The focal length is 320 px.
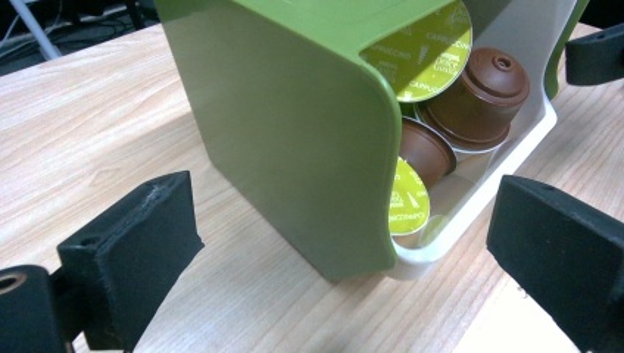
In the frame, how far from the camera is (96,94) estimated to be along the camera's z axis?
280mm

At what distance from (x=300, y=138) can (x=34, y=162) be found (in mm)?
229

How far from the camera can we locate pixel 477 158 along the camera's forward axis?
0.545ft

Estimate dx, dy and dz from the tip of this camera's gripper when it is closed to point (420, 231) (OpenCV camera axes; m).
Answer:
(0.035, 0.015, 0.018)

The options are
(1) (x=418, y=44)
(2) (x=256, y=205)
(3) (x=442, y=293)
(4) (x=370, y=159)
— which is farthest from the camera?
(2) (x=256, y=205)

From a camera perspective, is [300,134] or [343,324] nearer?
[300,134]

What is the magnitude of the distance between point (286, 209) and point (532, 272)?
0.352 feet

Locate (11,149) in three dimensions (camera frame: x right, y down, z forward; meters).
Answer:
(-0.225, -0.021, 0.238)

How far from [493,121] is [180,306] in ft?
0.592

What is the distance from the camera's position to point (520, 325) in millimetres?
157

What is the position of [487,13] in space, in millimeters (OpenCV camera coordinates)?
(92, -85, 165)

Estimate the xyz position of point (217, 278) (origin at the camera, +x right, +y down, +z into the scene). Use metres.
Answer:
(-0.052, 0.055, 0.173)

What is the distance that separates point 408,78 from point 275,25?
3.23 inches

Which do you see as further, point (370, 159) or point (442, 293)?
point (442, 293)

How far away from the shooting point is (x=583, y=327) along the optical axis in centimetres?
6.3

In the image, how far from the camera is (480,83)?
5.66 inches

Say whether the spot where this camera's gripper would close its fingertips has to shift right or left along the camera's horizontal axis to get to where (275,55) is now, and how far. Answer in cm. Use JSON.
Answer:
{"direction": "left", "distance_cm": 2.0}

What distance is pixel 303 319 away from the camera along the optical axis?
159mm

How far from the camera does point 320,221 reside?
0.134m

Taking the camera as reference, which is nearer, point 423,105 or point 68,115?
point 423,105

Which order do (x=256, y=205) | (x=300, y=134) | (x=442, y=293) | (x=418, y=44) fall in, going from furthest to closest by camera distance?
(x=256, y=205) > (x=442, y=293) > (x=418, y=44) > (x=300, y=134)

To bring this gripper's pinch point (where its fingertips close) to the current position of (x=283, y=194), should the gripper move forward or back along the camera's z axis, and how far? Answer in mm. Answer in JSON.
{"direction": "forward", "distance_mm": 38}

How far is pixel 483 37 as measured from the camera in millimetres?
173

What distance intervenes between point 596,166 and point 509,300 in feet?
0.441

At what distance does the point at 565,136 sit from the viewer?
0.244m

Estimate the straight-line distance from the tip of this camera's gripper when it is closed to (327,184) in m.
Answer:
0.006

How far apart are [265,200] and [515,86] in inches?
5.29
